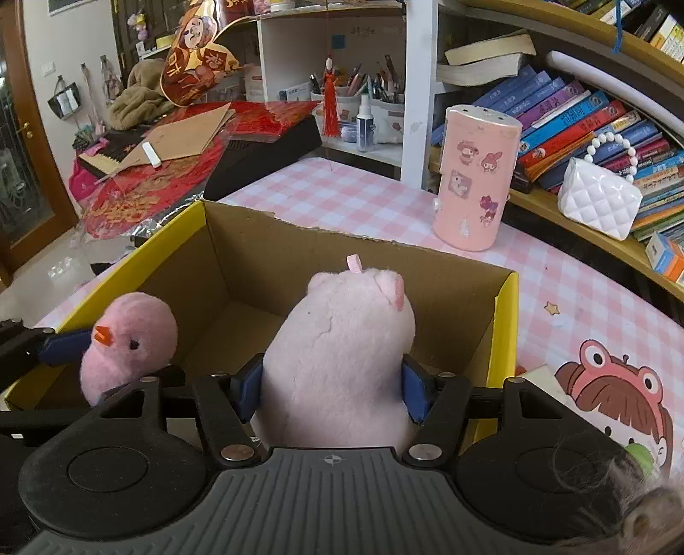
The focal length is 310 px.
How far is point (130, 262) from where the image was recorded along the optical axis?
0.184m

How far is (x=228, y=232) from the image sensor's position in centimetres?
24.4

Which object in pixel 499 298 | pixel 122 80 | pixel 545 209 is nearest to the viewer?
pixel 499 298

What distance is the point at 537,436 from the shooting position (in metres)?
0.054

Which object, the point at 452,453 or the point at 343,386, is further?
the point at 343,386

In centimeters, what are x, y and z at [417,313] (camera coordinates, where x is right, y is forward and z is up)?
(5.9, 21.1, -2.1)

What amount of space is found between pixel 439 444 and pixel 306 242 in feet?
0.579

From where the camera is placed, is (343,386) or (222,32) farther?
(222,32)

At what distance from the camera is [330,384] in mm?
104

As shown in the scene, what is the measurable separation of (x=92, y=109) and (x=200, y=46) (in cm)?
181.7

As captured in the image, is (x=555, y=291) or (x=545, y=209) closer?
(x=555, y=291)

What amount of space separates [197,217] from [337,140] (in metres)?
0.470

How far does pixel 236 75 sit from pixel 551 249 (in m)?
0.883

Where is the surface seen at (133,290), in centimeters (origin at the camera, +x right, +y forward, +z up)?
(-13.6, 19.0, -0.5)

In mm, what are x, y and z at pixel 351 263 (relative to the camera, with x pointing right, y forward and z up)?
(9, 140, 9)

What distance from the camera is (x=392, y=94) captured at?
0.565 metres

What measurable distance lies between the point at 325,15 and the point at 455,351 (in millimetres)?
743

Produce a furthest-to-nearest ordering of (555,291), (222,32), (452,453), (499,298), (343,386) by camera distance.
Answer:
(222,32), (555,291), (499,298), (343,386), (452,453)

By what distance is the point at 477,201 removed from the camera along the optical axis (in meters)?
0.312

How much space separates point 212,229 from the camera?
24.8 cm

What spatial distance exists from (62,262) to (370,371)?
7.576ft

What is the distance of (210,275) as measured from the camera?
0.269 m

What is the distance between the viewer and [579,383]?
0.725ft
